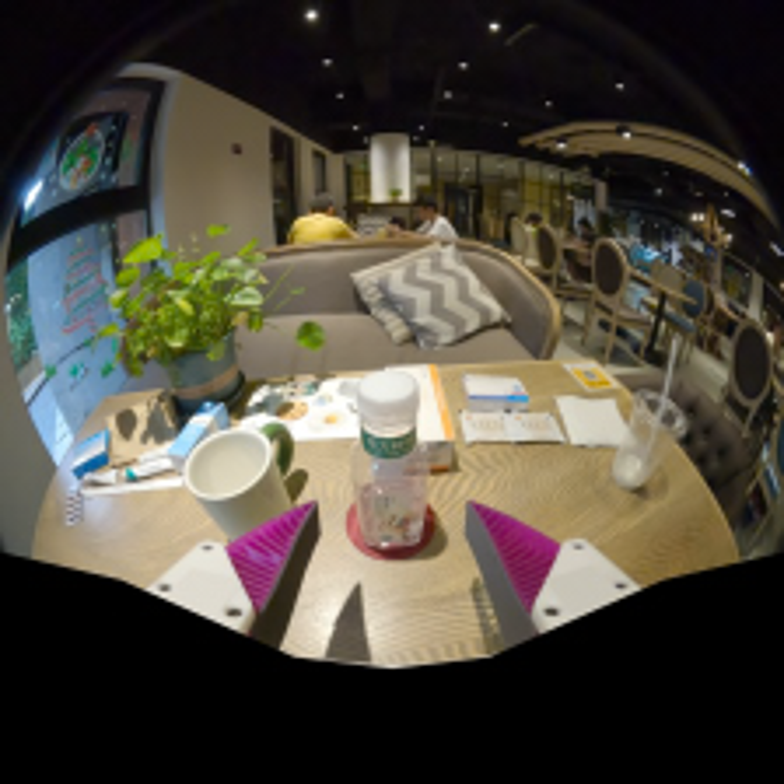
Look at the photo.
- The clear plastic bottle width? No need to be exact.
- 53 mm
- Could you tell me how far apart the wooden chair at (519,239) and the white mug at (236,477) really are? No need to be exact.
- 3928 mm
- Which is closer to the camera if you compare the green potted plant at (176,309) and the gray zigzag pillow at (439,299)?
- the green potted plant
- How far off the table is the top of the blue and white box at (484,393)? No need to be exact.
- 23 mm
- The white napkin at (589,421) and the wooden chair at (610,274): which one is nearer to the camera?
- the white napkin
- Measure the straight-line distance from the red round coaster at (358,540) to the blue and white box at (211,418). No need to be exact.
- 256 mm
